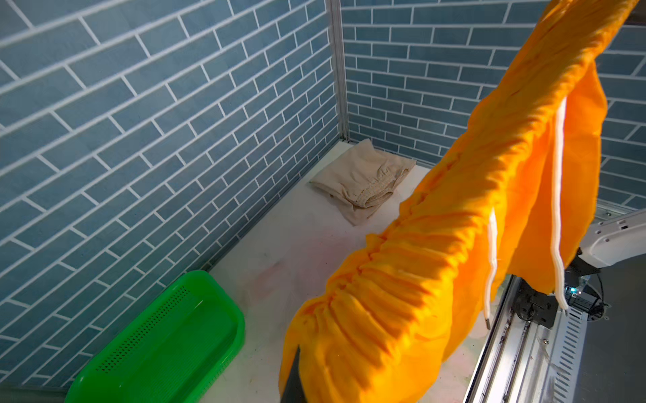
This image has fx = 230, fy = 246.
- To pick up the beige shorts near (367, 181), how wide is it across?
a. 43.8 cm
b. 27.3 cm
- b
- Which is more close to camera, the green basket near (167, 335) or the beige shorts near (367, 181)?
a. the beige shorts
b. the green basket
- b
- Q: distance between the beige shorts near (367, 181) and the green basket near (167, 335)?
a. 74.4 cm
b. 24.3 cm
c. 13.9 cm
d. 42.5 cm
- a
